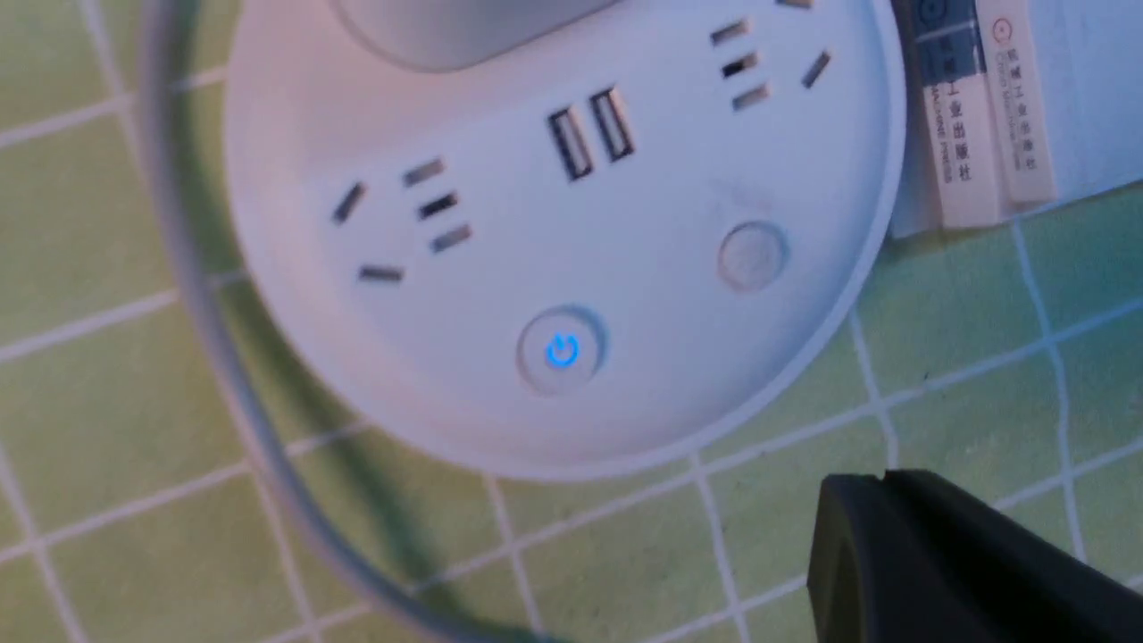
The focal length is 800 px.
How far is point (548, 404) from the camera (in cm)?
17.0
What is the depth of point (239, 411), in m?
0.177
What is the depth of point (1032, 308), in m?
0.218
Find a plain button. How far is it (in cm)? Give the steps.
Position in the image: (753, 255)
Edge pixels: (743, 291), (760, 223)
Size in pixels = sqrt((760 - 743)^2 + (291 - 223)^2) = 70 px
Physical size: about 1.5 cm
Distance = focal length * physical size / size in pixels = 800 * 1.5 / 70 = 17.1 cm
